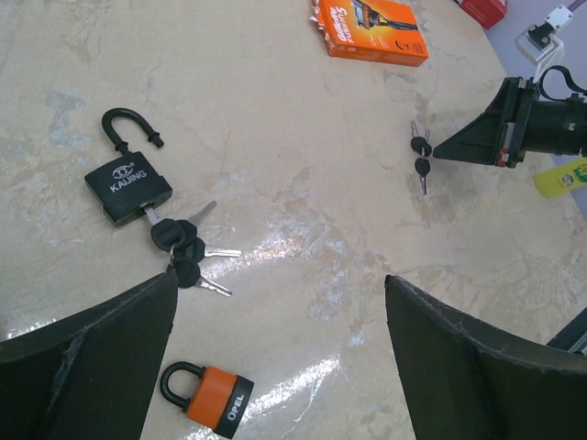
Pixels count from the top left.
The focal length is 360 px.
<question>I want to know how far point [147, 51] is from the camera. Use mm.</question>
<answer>It's 376 millimeters away.</answer>
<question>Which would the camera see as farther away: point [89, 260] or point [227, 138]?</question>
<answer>Point [227, 138] is more distant.</answer>
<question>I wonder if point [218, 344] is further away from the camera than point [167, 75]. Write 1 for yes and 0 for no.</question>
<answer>0</answer>
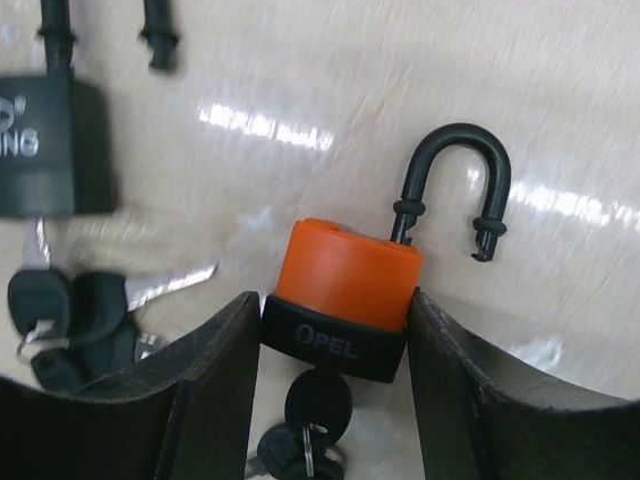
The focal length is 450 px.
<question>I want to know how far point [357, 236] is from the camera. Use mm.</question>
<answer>It's 138 millimeters away.</answer>
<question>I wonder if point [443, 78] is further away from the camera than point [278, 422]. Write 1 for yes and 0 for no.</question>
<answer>0</answer>
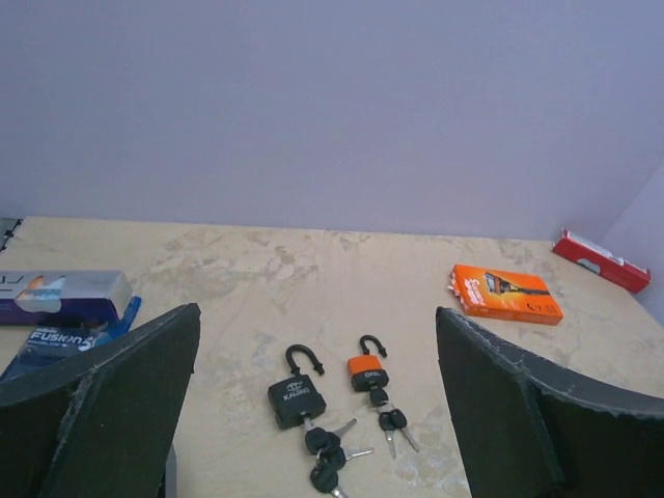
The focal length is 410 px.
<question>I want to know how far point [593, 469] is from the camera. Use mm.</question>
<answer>It's 60 millimeters away.</answer>
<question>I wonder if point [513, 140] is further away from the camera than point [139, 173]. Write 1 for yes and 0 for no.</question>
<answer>1</answer>
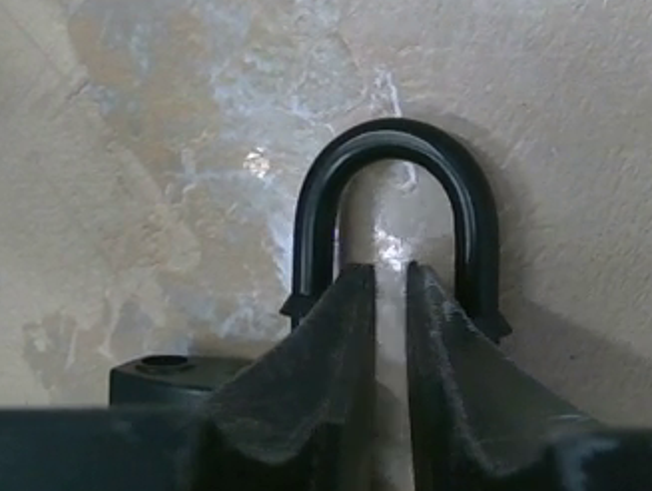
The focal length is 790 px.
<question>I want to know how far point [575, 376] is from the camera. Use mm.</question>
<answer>It's 148 millimeters away.</answer>
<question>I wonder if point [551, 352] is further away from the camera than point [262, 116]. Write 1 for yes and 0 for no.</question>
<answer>0</answer>
